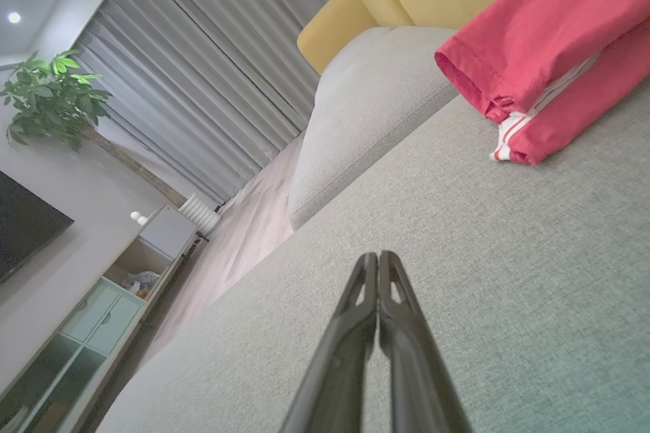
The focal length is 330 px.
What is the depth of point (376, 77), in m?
0.807
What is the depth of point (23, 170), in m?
2.318
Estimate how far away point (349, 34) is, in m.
2.497
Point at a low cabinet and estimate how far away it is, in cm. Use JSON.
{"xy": [100, 316], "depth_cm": 190.9}
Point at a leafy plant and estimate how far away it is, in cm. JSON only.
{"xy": [52, 95], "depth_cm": 244.4}
